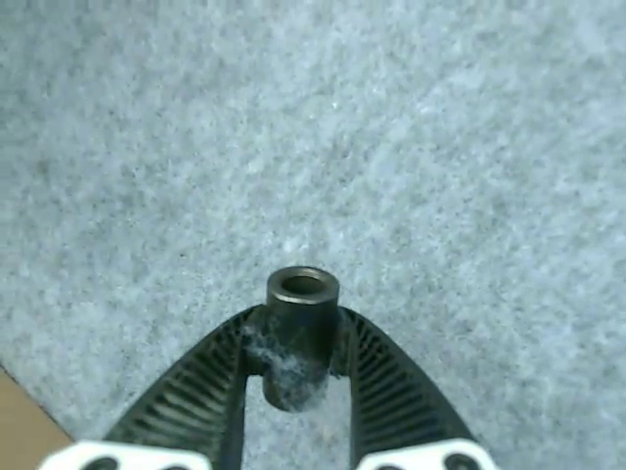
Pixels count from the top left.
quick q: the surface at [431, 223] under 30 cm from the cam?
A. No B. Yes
B.
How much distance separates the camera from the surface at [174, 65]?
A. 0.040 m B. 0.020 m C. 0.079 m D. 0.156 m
D.
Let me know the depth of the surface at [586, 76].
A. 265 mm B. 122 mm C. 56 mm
B.
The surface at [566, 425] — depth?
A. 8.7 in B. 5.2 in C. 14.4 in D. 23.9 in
B.
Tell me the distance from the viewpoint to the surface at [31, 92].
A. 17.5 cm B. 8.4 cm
A.
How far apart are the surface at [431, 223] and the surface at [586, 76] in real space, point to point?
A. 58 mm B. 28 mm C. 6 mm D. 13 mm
A.
